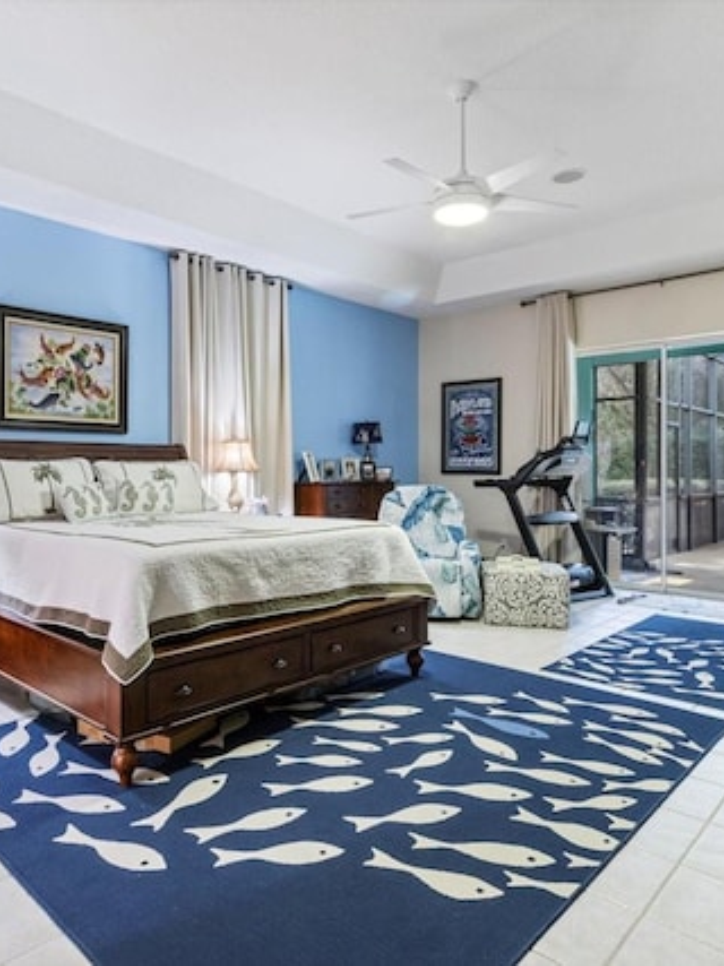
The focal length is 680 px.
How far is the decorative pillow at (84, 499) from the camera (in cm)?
421.1
